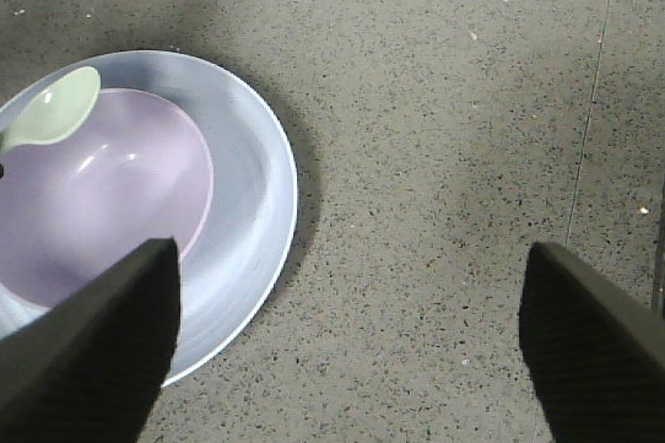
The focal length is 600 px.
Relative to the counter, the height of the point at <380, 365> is 0.0 inches.
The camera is 14.9 inches above the counter.
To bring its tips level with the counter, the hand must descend 10.2 inches.
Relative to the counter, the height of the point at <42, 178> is 1.0 inches.
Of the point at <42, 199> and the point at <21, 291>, the point at <42, 199> is lower.
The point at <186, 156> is 0.7 inches above the counter.
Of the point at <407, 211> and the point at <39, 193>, the point at <407, 211> is lower.
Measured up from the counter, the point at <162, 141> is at 0.6 inches.
